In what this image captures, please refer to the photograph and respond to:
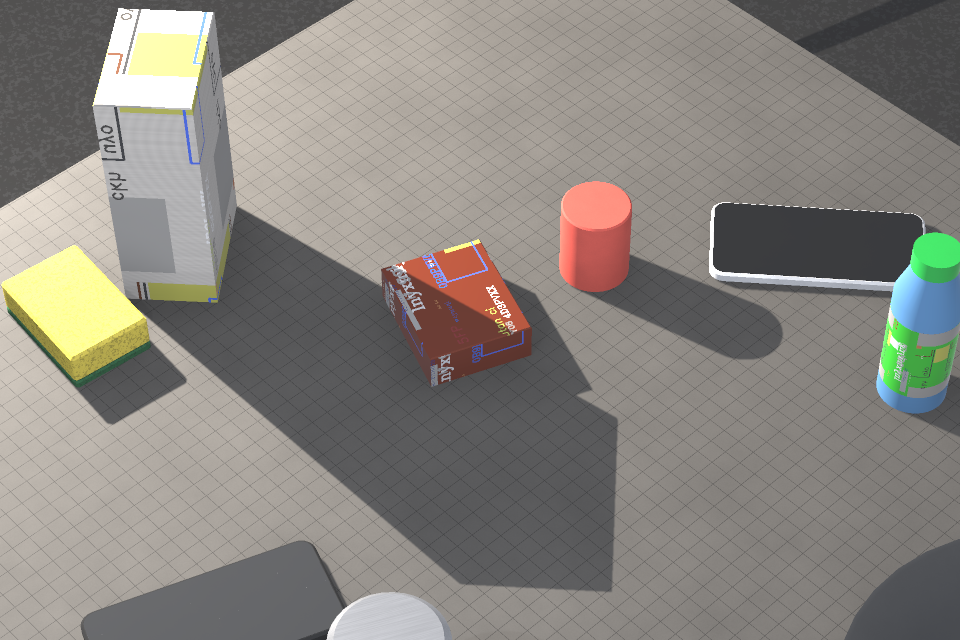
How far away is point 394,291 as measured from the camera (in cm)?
150.9

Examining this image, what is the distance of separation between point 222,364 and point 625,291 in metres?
0.271

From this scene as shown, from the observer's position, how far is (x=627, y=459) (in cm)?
144.8

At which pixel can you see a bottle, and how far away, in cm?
(922, 327), 141.4 cm

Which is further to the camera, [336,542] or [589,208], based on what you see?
[589,208]

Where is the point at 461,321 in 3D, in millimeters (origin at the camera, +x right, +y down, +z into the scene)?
(-12, 1, 1490)

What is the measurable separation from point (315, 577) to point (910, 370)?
0.391 meters

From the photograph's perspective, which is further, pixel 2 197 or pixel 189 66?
pixel 2 197

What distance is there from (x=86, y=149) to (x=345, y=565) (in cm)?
148.9

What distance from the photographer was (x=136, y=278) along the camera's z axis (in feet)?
5.012

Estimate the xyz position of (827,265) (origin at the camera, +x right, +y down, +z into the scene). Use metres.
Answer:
(0.232, -0.036, 1.549)

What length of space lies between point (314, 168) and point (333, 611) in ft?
1.267

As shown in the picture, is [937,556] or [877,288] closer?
[937,556]

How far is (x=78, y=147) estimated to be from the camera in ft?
9.151

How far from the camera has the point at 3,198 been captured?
2730 mm

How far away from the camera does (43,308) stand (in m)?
1.499

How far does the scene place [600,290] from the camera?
1.543m

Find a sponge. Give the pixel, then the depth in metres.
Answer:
(76, 316), 1.494 metres

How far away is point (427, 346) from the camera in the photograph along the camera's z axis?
4.843ft
